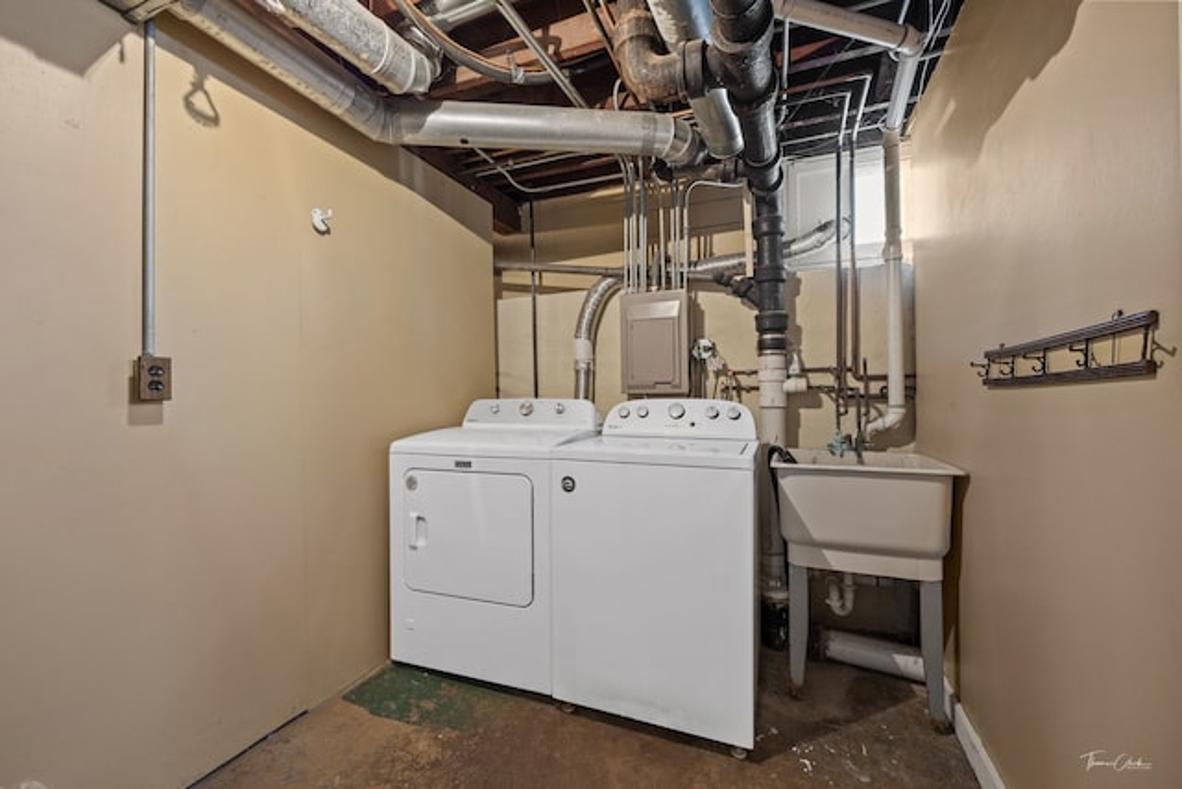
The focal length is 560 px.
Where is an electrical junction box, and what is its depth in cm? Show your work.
Position in the image: (654, 342)
Endpoints: (654, 392), (656, 291)
Apparent span = √((656 - 654)² + (392 - 291)²) = 101 px
True span ≈ 45.7 cm
Distance from the camera = focal length · true span / apparent span = 560 · 45.7 / 101 = 253.4 cm
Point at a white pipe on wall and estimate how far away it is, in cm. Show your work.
Position in the image: (892, 292)
Endpoints: (889, 429), (892, 130)
Apparent span = √((892 - 889)² + (429 - 130)²) = 299 px
True span ≈ 118.0 cm
Distance from the camera = focal length · true span / apparent span = 560 · 118.0 / 299 = 221.0 cm
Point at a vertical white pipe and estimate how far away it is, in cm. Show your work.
Position in the image: (148, 189)
Endpoints: (148, 23), (148, 355)
Apparent span = 355 - 23 = 332 px
True span ≈ 90.1 cm
Distance from the camera = focal length · true span / apparent span = 560 · 90.1 / 332 = 152.0 cm
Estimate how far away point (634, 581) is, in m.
1.820
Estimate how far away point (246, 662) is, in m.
1.748
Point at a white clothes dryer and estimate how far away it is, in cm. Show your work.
Position in the image: (658, 570)
Endpoints: (658, 400), (662, 725)
Apparent span = √((662 - 658)² + (725 - 400)²) = 325 px
True span ≈ 104.6 cm
Distance from the camera = focal length · true span / apparent span = 560 · 104.6 / 325 = 180.2 cm
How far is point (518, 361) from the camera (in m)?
3.080
